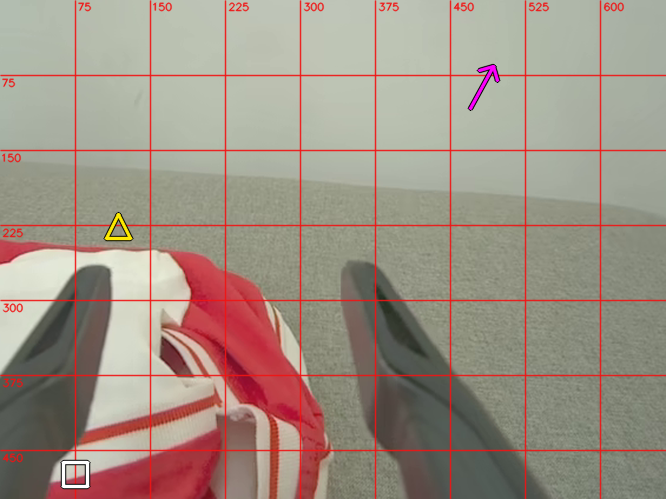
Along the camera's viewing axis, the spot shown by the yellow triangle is 14.7 in out.
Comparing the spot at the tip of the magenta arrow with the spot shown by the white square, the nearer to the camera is the spot shown by the white square.
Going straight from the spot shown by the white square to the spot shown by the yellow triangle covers 9.3 in.
